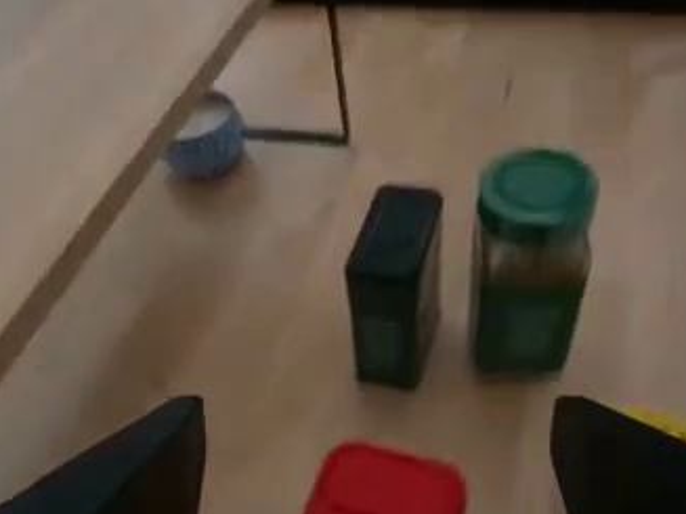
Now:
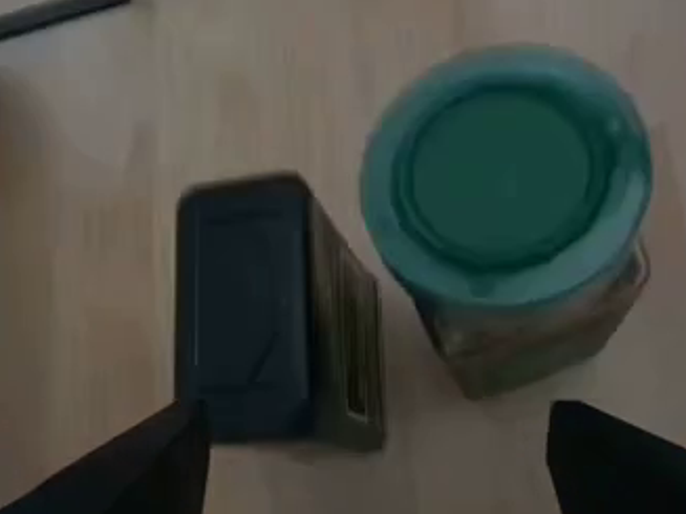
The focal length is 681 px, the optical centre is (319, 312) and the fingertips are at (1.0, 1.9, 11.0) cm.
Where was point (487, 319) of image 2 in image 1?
[519, 241]
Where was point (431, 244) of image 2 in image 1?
[504, 196]
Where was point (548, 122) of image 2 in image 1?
[561, 170]
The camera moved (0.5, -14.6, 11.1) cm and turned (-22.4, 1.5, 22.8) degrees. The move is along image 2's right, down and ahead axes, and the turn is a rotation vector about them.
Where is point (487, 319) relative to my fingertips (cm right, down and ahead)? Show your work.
Match in image 1: (519, 241)
Lens distortion: small
Corrected for the turn = (519, 241) rotated by (22.4, -1.5, -22.8) degrees = (422, -131)
Parallax in y = -131 - 319 = -450 px
Pixels from centre = -131 - 312 = -443 px
Depth = (focal length * move down - pixels from centre * move ahead) / parallax = (681 * (-14.6) - (-443) * 11.1) / (-450) = (-9942.6 - (-4917.3)) / (-450) = -5025.3 / (-450) = 11.2 cm
Right of the camera = (x - centre x) * depth / focal length = (487 - 319) * 11.2 / 681 = 2.8 cm
Down from the camera = (y - centre y) * depth / focal length = (319 - 312) * 11.2 / 681 = 0.1 cm
Offset = (right, down, depth) - fingertips = (2.8, 0.1, 11.2) - (1.0, 1.9, 11.0) = (1.8, -1.8, 0.2) cm
Is that point where the fingertips would close? maybe
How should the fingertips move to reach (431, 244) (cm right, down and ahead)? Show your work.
Match in image 1: (504, 196)
Lens distortion: small
Corrected for the turn = (504, 196) rotated by (22.4, -1.5, -22.8) degrees = (389, -182)
Parallax in y = -182 - 244 = -426 px
Pixels from centre = -182 - 312 = -494 px
Depth = (focal length * move down - pixels from centre * move ahead) / parallax = (681 * (-14.6) - (-494) * 11.1) / (-426) = (-9942.6 - (-5483.4)) / (-426) = -4459.2 / (-426) = 10.5 cm
Right of the camera = (x - centre x) * depth / focal length = (431 - 319) * 10.5 / 681 = 1.7 cm
Down from the camera = (y - centre y) * depth / focal length = (244 - 312) * 10.5 / 681 = -1.0 cm
Offset = (right, down, depth) - fingertips = (1.7, -1.0, 10.5) - (1.0, 1.9, 11.0) = (0.7, -2.9, -0.5) cm
Is that point where the fingertips would close? no
